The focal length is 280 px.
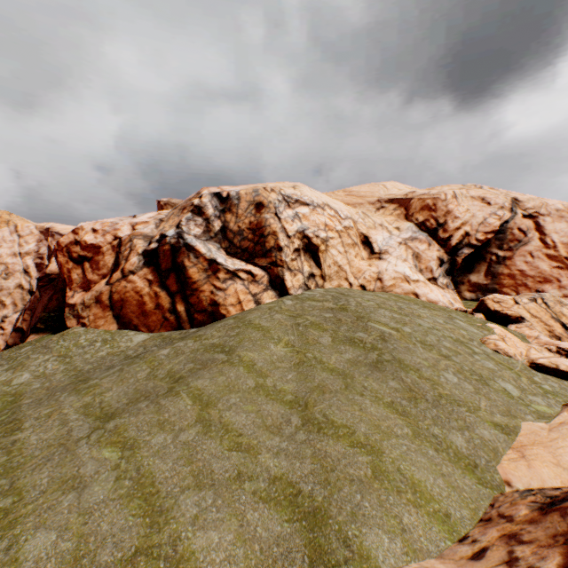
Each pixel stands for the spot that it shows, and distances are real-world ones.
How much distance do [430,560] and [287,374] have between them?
28.3ft

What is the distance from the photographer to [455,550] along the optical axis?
22.8ft

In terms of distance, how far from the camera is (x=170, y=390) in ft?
44.6

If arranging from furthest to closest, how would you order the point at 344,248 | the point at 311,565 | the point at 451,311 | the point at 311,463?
the point at 344,248, the point at 451,311, the point at 311,463, the point at 311,565

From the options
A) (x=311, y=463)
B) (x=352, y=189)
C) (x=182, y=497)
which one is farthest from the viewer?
(x=352, y=189)

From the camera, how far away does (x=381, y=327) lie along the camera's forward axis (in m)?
18.8

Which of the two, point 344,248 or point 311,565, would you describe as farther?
point 344,248

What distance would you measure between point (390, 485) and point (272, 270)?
61.5 feet

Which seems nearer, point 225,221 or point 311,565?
point 311,565

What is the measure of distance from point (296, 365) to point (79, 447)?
9724 millimetres

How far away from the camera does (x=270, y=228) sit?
26.5m

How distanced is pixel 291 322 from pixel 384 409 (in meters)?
9.20

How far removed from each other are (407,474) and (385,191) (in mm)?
44850

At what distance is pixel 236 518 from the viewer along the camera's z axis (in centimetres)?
770

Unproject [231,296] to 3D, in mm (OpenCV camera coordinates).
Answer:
(-4590, 1119, 24688)

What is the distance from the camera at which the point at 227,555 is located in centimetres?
689

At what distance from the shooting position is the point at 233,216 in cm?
2786

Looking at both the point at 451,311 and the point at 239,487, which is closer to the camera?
the point at 239,487

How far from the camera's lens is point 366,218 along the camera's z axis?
116 ft

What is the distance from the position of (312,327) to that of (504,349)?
12.2 metres

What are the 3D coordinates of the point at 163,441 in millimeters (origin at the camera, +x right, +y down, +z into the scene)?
(-4413, 5781, 10422)

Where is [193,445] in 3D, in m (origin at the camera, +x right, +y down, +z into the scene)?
(-3.23, 5.81, 10.20)

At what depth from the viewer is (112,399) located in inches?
545
